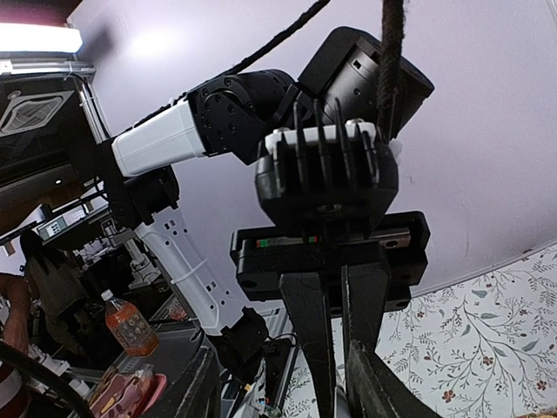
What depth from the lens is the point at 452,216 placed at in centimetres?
51.1

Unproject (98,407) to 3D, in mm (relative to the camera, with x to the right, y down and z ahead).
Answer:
(-376, 416, 440)

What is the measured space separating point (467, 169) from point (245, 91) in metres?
0.470

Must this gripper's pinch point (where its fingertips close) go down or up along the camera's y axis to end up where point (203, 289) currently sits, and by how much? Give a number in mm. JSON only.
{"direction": "down", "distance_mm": 62}

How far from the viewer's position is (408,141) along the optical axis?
1.599ft

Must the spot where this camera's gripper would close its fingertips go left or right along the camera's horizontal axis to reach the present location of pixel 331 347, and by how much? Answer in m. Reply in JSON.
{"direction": "right", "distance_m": 0.020}

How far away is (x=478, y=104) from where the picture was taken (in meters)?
0.429

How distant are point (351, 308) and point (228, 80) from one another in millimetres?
164

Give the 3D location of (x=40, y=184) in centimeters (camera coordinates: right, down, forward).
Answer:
(-367.2, -35.3, 353.0)

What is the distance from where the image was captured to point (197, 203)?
2.086 ft

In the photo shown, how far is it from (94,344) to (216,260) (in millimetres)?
2634

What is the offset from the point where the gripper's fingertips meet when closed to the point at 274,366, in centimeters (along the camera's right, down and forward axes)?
(-1.0, 22.7, 37.9)

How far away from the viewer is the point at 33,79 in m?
0.429

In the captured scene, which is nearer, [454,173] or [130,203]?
[130,203]

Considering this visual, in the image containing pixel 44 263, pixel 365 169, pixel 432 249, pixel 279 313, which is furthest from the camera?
pixel 44 263

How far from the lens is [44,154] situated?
3.673 meters

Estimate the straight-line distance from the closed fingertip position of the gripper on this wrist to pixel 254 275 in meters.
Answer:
0.050

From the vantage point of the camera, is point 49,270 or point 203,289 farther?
point 49,270

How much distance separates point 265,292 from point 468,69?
0.517 meters

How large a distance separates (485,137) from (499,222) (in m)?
0.178

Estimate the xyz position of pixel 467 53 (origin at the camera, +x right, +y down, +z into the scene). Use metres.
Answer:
(0.332, -0.270, 0.402)

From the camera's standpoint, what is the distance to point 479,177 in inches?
18.57

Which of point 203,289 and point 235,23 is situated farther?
point 235,23

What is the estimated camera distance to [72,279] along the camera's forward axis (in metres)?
2.369

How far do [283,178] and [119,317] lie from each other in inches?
30.10

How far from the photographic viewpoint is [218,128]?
209 mm

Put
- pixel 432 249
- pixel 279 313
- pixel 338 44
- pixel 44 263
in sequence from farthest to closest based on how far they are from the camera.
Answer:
pixel 44 263
pixel 279 313
pixel 432 249
pixel 338 44
